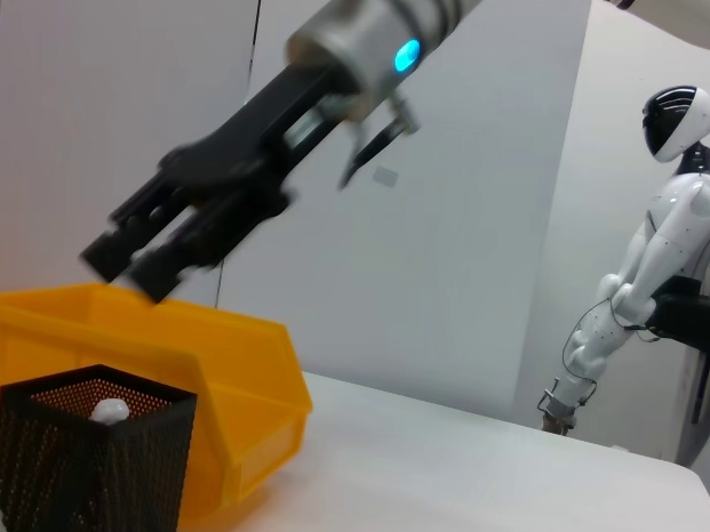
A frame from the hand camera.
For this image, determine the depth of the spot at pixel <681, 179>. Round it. About 185 cm.
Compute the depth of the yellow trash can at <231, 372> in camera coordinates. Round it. About 56 cm.
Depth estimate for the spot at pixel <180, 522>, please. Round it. About 44 cm.
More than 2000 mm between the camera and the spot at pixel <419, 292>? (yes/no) No.
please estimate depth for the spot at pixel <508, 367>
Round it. About 86 cm.
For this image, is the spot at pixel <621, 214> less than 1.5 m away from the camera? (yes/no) No.
